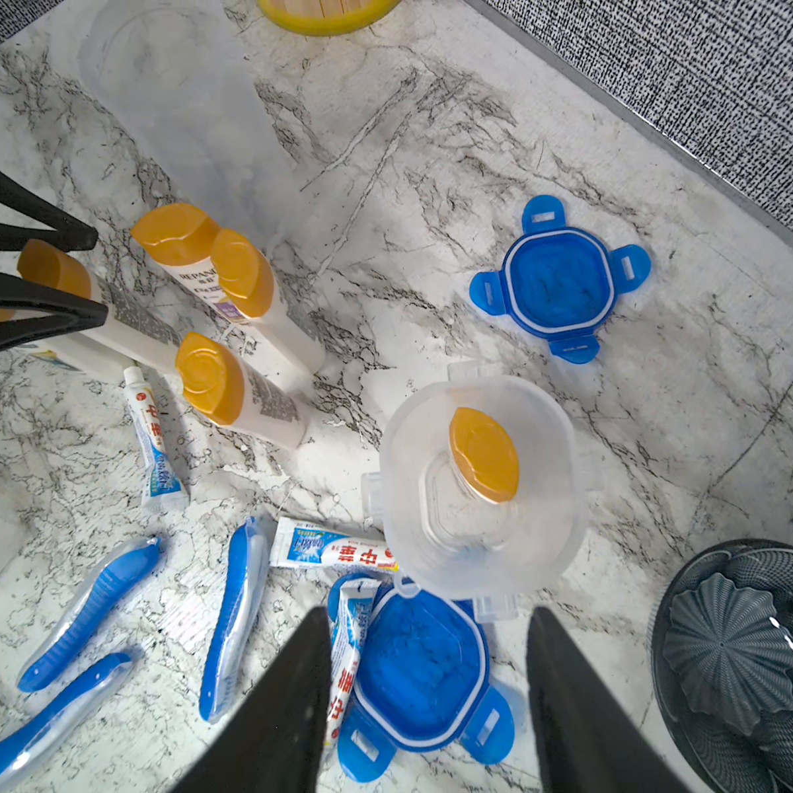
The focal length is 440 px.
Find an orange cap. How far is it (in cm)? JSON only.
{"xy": [176, 232], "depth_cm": 22.6}
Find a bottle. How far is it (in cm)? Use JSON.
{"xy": [229, 392], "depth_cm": 20.9}
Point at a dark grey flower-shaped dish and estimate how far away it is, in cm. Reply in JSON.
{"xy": [775, 665], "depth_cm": 24.9}
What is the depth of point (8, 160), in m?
0.401
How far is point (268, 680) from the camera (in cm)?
7.3
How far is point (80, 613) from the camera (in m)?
0.280
